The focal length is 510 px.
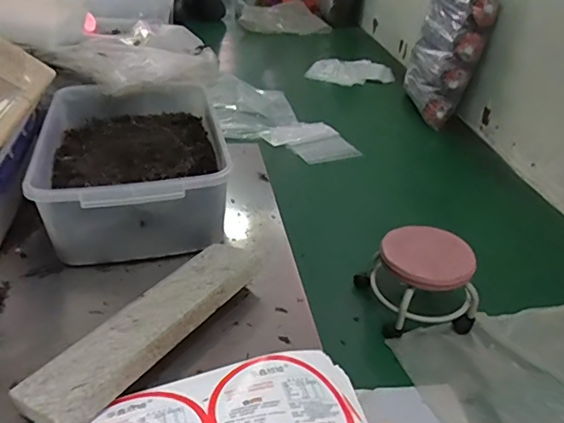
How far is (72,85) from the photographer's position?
1.04m

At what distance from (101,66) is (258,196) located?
16.03 inches

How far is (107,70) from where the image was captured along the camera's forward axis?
39.66 inches

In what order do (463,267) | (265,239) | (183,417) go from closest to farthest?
(183,417), (265,239), (463,267)

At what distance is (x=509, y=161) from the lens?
8.569 ft

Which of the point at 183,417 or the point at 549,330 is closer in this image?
the point at 183,417

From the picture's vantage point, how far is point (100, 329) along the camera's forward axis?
64.1 centimetres

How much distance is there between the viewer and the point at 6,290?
0.72 metres

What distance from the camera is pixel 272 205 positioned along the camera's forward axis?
0.94 metres

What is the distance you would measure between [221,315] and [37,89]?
495 millimetres

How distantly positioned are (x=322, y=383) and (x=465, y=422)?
0.88m

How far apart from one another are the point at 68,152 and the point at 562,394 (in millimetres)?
1370

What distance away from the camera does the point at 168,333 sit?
0.60m

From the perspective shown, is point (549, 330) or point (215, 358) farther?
point (549, 330)

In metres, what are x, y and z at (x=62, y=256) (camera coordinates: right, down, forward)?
(-0.333, 0.068, 0.765)

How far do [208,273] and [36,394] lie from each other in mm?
255

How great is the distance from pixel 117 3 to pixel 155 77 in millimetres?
1178

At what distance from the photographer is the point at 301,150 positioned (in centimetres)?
263.1

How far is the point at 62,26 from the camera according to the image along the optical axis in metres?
1.07

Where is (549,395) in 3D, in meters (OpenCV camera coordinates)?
(0.714, 0.490, 1.357)

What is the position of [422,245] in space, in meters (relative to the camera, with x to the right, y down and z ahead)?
(0.418, 0.100, 1.506)

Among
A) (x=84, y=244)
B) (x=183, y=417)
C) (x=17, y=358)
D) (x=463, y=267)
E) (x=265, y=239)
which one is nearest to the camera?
(x=183, y=417)

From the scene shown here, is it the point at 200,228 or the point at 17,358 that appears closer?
the point at 17,358
